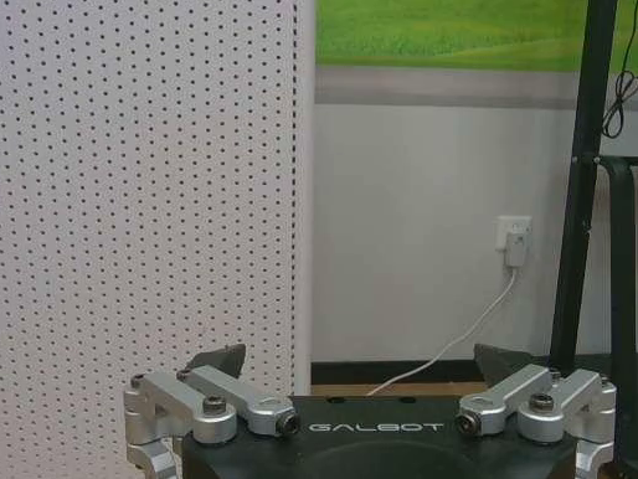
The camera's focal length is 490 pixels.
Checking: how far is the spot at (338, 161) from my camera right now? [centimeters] 115.0 cm
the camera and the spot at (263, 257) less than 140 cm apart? yes
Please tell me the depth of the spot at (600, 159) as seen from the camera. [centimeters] 97.0 cm
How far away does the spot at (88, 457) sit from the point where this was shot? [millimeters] 679 mm
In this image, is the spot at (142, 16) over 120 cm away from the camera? no
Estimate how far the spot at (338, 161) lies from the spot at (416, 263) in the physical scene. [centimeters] 31.6 cm
